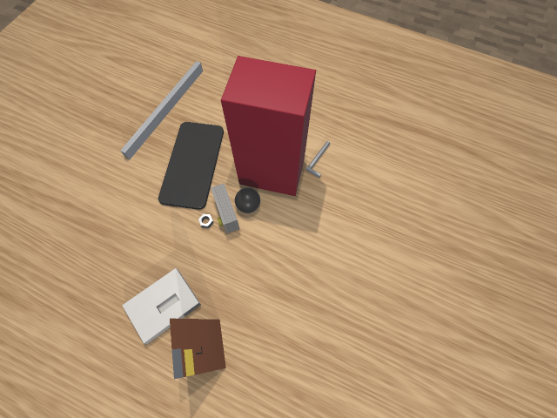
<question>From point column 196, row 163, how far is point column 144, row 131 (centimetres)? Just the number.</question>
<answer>11</answer>
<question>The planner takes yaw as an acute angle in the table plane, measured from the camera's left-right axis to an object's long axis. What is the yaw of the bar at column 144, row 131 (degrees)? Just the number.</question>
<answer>62</answer>
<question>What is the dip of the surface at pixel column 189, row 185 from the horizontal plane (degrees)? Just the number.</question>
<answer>0</answer>
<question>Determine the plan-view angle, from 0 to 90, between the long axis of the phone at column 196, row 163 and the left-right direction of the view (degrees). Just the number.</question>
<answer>82</answer>
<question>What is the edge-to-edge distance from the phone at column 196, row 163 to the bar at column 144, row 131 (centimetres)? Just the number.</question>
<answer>4</answer>
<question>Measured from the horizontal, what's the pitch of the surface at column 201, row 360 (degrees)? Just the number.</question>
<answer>66</answer>
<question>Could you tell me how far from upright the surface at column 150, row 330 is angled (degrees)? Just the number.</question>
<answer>89</answer>
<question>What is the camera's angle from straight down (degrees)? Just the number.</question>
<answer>23</answer>
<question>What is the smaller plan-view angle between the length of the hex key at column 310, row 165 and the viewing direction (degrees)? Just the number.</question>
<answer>34</answer>
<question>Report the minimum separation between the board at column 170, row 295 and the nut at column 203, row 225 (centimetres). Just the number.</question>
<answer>7</answer>
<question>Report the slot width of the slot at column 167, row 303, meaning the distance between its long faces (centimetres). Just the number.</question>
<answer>1</answer>
